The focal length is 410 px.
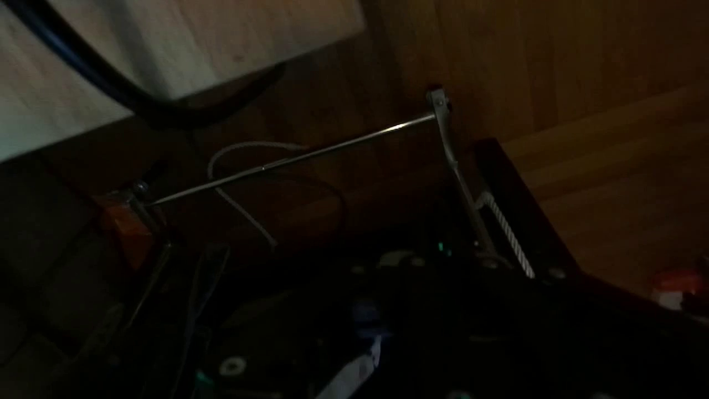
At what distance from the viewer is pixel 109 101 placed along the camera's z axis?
158mm

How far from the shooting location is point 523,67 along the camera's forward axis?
897 millimetres

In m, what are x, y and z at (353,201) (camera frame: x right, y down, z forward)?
(-0.011, 0.002, 1.085)

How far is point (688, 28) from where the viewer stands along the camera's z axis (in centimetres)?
85.6

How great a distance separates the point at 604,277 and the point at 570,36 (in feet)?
2.459

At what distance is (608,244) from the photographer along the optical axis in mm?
1162

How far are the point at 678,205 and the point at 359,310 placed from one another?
51.46 inches

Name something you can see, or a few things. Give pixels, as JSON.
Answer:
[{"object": "pale strip", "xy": [355, 372]}]

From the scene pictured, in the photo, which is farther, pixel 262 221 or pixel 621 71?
pixel 262 221

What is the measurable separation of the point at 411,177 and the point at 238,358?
38.48 inches

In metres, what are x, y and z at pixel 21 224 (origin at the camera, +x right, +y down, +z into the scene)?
(-0.730, 0.052, 0.886)

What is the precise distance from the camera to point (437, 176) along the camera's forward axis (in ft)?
3.418

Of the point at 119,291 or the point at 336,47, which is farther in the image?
the point at 119,291

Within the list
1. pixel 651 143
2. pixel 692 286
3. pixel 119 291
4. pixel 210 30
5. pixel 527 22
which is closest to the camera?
pixel 210 30

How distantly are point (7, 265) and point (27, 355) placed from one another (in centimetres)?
18.7

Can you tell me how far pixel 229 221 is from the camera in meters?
1.123

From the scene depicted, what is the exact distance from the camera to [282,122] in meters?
0.963

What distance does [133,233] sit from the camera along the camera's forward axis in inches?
44.14
